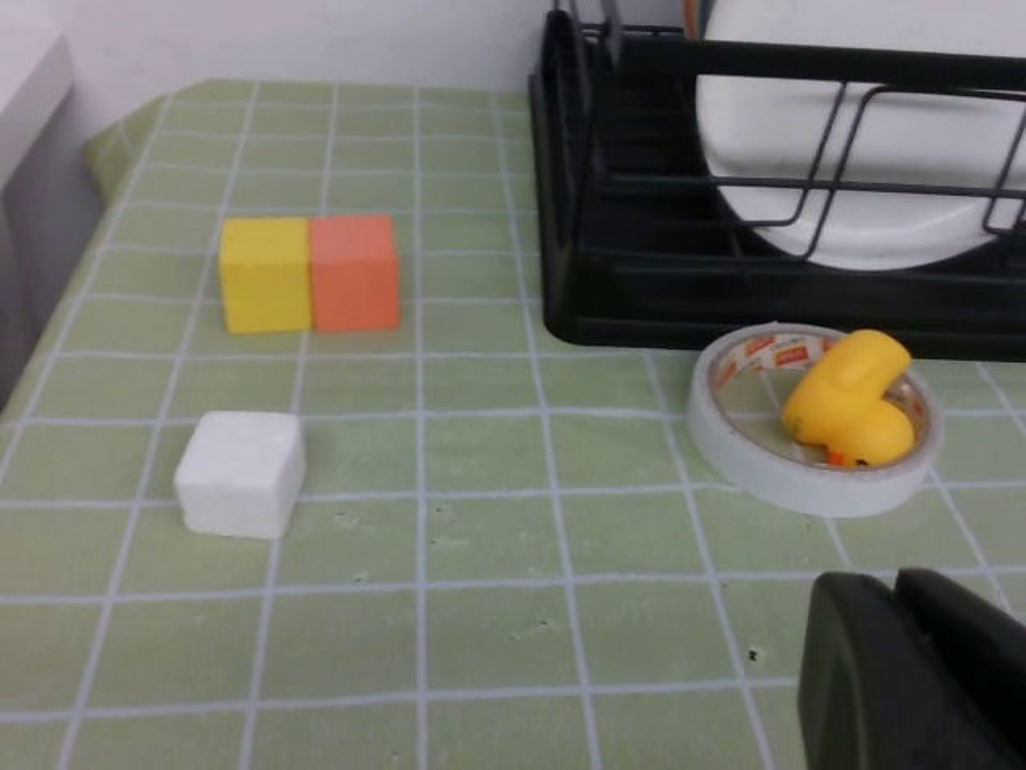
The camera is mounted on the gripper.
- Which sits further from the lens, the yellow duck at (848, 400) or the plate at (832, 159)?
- the plate
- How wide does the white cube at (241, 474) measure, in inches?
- about 1.8 inches
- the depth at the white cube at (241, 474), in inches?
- about 13.0 inches
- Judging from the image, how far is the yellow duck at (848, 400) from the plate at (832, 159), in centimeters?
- about 13.7 centimeters
